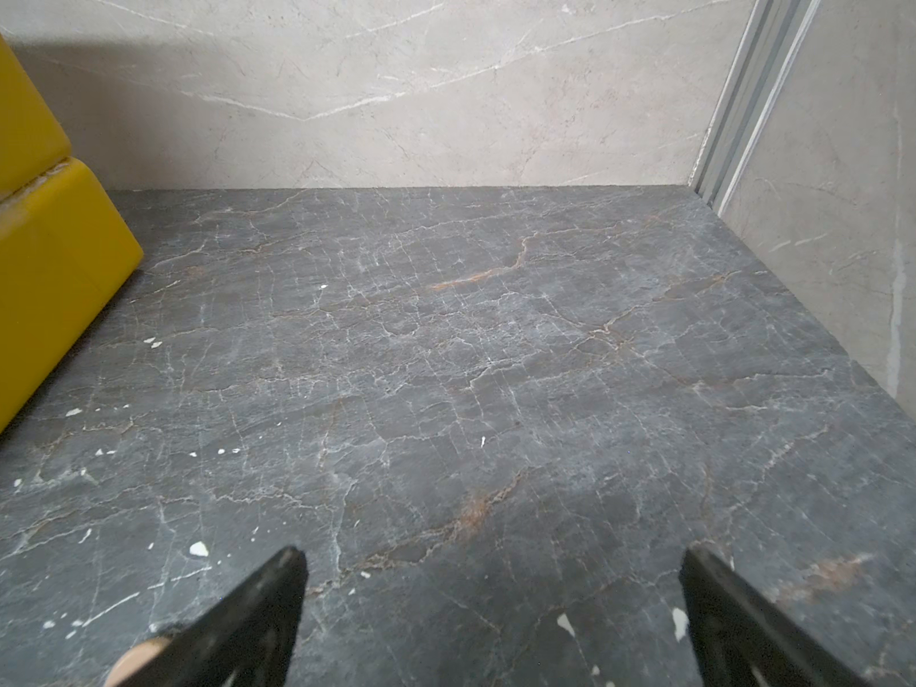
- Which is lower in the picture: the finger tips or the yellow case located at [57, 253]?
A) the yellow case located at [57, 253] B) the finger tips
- B
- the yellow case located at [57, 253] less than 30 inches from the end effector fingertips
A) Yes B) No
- A
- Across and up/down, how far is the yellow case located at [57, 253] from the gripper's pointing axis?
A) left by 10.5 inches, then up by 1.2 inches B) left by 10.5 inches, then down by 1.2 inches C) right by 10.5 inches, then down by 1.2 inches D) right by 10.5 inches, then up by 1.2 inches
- A
